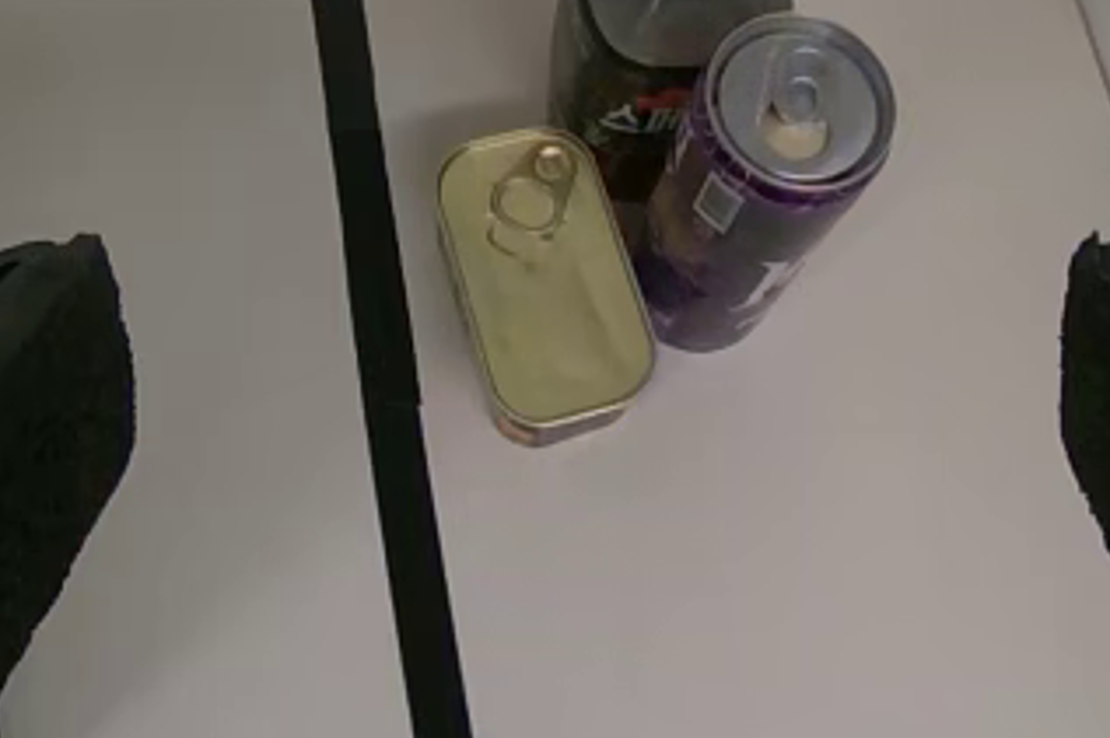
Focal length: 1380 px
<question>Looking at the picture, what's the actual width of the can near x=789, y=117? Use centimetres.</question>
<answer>4.9 cm.</answer>
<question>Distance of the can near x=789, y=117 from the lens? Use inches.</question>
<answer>14.9 in.</answer>
